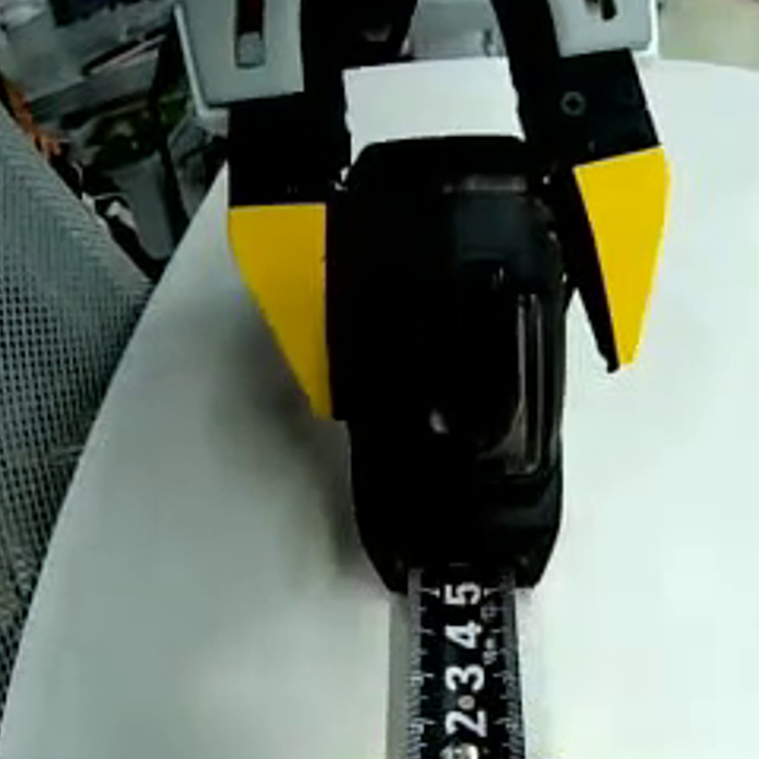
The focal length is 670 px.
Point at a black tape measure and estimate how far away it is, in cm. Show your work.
Location: (466, 709)
Endpoints: (406, 705), (520, 705)
Span in the image = 520 - 406 = 114 px
Physical span ≈ 2.2 cm
Depth = focal length × physical span / span in the image = 670 × 2.2 / 114 = 12.9 cm
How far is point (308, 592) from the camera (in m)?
0.154
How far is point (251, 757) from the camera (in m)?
0.126
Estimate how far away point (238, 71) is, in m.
0.118
